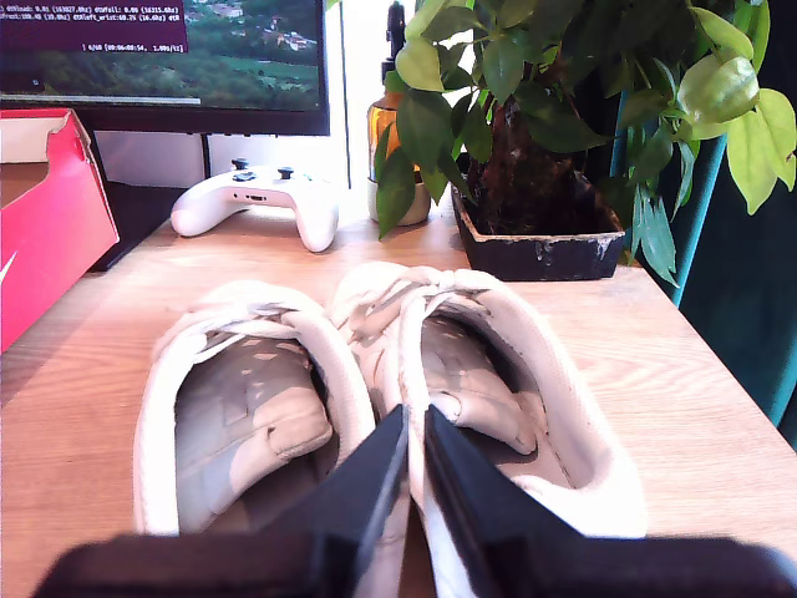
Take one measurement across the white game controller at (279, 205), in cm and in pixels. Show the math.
True span ≈ 14.5 cm
Edges: (183, 194), (338, 213)
Span in the image = √((338 - 183)² + (213 - 194)²) = 156 px
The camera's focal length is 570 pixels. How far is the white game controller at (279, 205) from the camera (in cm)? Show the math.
Depth = focal length · true span / span in the image = 570 · 14.5 / 156 = 53.0 cm
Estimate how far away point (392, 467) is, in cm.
9.8
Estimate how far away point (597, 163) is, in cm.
51.5
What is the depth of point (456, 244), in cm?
52.2
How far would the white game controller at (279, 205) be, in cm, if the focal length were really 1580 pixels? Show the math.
Depth = focal length · true span / span in the image = 1580 · 14.5 / 156 = 146.9 cm
